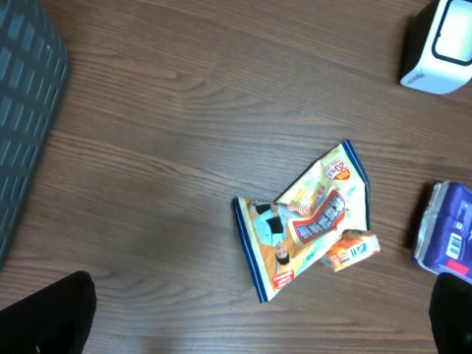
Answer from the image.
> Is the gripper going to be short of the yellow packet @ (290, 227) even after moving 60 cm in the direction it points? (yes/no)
no
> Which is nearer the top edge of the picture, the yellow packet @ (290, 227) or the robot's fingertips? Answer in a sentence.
The yellow packet @ (290, 227) is closer to the top edge than the robot's fingertips.
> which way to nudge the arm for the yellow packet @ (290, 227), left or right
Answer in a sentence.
To center on the yellow packet @ (290, 227), the arm must translate right.
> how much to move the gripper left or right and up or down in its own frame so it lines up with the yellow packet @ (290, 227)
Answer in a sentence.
To line the gripper up with the yellow packet @ (290, 227) in its own frame, it should move 4.2 cm right and 17.1 cm down.
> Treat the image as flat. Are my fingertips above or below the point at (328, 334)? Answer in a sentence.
The fingertips appear above the point at (328, 334) in the image.
